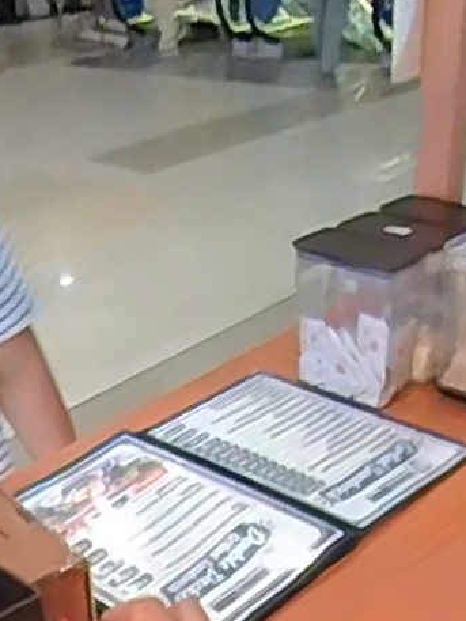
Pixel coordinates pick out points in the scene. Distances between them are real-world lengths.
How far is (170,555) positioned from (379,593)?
0.645ft

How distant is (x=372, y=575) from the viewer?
0.892m

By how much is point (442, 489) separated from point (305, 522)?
0.602 feet

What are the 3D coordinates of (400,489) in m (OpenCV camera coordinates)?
(0.173, 0.186, 1.036)

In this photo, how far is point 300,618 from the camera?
2.755 feet

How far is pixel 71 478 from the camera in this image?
1.038 metres

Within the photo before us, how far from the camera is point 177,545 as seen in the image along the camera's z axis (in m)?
0.936

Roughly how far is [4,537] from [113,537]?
266mm

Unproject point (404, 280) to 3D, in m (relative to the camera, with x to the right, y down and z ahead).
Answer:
(0.202, -0.033, 1.216)

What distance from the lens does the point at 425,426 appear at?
117.8cm

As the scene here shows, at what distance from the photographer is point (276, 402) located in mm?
1218

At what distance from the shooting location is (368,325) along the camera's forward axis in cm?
117.2

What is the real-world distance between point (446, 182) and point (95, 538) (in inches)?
27.34

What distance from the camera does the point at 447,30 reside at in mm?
1323

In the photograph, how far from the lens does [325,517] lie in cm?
97.0

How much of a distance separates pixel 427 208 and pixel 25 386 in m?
0.584

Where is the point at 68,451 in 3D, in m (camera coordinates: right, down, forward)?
(-0.238, 0.204, 1.435)
